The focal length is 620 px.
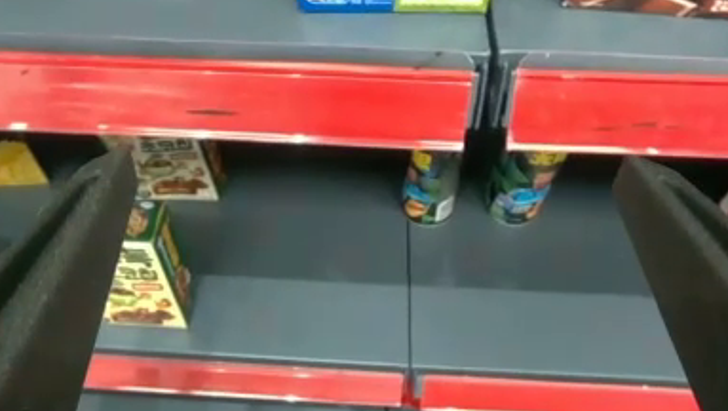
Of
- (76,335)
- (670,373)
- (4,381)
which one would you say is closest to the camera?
(4,381)

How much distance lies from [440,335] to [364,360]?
0.252ft

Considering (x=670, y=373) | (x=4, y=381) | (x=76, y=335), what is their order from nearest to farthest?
(x=4, y=381), (x=76, y=335), (x=670, y=373)

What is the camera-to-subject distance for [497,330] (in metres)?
0.607

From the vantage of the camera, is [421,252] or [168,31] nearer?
[168,31]

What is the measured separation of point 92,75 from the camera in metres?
0.291

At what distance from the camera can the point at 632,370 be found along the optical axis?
23.14 inches

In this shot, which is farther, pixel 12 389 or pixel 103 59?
pixel 103 59

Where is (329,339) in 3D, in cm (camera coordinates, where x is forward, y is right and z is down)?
(59.8, -3.2, 12.8)

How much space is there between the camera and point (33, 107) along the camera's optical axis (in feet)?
0.983

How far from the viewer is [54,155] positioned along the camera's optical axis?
0.728m

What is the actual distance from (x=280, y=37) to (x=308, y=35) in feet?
0.045

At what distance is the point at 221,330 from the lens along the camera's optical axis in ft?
1.978

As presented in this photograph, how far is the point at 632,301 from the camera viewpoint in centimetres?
62.6

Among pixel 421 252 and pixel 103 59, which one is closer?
pixel 103 59

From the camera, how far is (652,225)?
0.113 m

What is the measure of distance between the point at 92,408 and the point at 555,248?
2.305 ft

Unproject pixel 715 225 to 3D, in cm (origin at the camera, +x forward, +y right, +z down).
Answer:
(10.3, 5.7, 0.3)

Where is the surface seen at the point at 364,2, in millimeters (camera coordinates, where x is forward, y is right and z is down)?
(307, 0, -100)

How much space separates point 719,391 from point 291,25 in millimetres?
253

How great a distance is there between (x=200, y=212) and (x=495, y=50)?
0.455 m

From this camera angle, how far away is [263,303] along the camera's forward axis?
2.030 feet

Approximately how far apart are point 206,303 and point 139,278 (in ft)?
0.327
